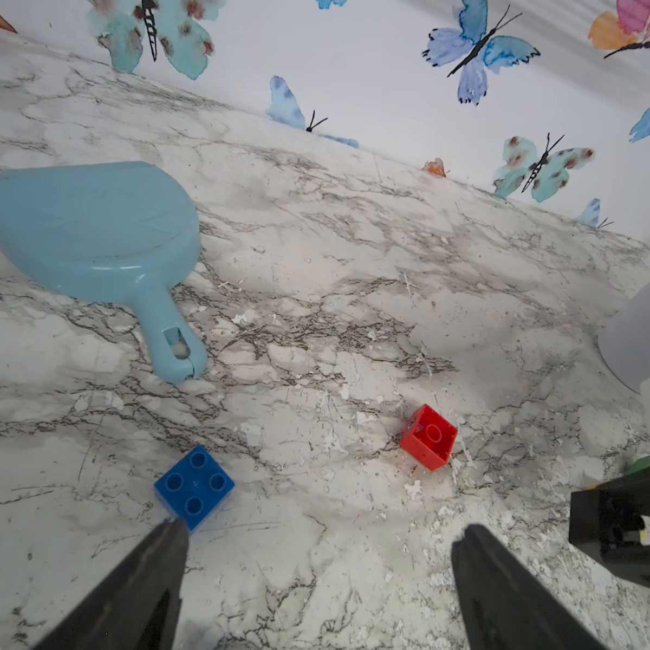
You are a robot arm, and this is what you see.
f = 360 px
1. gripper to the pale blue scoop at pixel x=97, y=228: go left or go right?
Left
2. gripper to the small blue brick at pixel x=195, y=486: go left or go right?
Left
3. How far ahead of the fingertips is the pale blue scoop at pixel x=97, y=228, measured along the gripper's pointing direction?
20.1 cm
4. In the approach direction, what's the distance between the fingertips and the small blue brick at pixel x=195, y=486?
8.1 cm
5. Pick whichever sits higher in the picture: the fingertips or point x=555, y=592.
The fingertips
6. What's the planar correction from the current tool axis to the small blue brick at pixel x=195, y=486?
6.7 cm left, 7.4 cm down
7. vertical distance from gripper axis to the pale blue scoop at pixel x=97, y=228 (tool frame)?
3.2 cm up
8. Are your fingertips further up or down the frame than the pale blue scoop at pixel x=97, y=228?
Down
